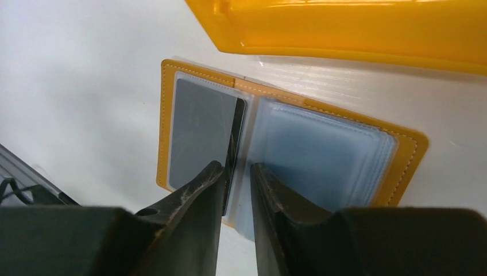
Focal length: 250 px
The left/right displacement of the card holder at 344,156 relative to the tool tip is 2 inches right.
